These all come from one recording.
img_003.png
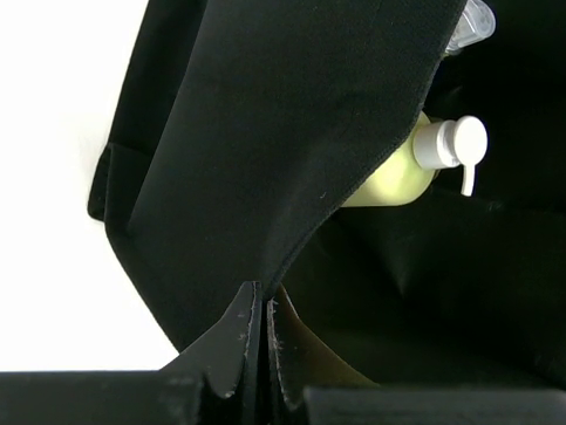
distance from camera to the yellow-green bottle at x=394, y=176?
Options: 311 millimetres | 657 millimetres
311 millimetres
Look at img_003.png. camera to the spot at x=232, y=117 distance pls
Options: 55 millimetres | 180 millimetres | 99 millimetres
180 millimetres
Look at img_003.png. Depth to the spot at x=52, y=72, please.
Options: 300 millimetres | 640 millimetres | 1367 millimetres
300 millimetres
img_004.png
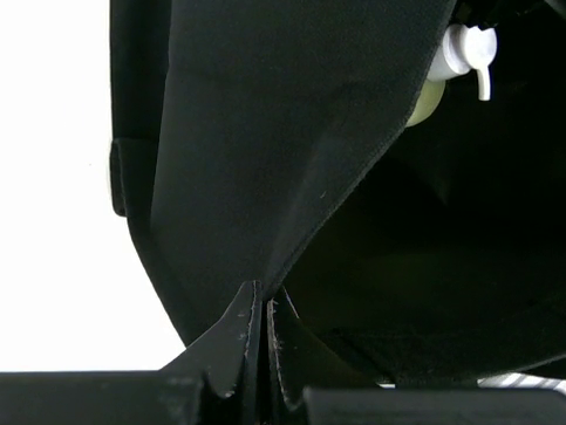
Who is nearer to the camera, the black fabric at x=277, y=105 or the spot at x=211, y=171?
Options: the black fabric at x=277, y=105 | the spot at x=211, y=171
the black fabric at x=277, y=105
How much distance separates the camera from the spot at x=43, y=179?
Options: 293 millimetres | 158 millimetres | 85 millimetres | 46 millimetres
293 millimetres
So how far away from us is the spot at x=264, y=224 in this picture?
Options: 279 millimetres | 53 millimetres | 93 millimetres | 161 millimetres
161 millimetres
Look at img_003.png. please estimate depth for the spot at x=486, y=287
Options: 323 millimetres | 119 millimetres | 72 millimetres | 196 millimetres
323 millimetres
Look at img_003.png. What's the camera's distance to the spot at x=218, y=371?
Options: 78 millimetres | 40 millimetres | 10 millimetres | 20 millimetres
78 millimetres
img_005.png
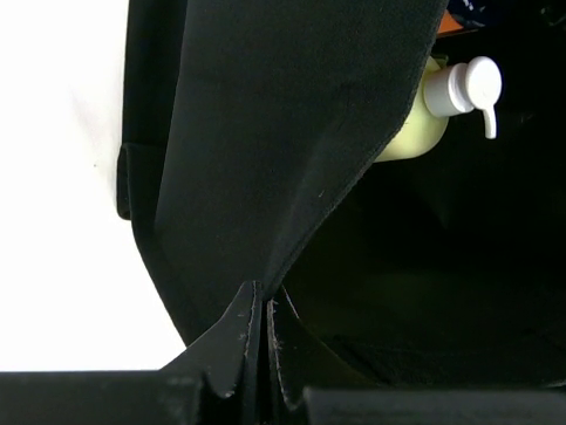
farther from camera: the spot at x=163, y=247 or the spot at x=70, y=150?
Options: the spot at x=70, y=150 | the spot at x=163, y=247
the spot at x=70, y=150
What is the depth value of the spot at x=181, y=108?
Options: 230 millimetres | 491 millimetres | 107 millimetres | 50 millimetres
230 millimetres
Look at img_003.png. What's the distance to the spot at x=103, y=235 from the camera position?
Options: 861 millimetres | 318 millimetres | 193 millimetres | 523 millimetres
318 millimetres
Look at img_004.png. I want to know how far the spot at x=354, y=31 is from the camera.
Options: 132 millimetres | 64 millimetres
132 millimetres
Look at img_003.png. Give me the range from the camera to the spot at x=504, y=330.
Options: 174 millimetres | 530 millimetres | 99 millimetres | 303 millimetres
303 millimetres
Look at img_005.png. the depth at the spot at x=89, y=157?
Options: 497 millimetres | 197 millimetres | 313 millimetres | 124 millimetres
313 millimetres
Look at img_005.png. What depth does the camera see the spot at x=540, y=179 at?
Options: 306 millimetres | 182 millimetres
306 millimetres
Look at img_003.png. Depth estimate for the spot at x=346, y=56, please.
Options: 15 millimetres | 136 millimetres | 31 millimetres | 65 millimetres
136 millimetres
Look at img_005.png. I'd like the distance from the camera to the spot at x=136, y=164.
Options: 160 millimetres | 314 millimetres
314 millimetres
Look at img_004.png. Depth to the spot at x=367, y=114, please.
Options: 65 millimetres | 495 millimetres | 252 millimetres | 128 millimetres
128 millimetres
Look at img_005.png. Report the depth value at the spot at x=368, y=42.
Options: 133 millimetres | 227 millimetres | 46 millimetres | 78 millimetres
133 millimetres
